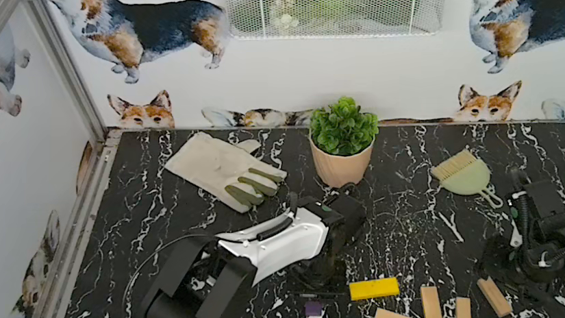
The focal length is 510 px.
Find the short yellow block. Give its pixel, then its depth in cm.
(368, 289), 95.7 cm
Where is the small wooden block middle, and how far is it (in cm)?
(463, 306), 93.5 cm
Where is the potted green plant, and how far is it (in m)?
(342, 135), 1.034 m
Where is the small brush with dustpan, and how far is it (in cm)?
(464, 173), 114.2 cm
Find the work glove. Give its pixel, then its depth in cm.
(237, 175), 114.2 cm
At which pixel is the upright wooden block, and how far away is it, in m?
(433, 315), 0.923 m
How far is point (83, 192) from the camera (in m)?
1.181
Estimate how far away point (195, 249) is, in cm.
55.1
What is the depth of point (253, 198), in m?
1.096
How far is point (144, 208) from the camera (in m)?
1.098
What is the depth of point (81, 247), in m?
1.059
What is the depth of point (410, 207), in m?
1.093
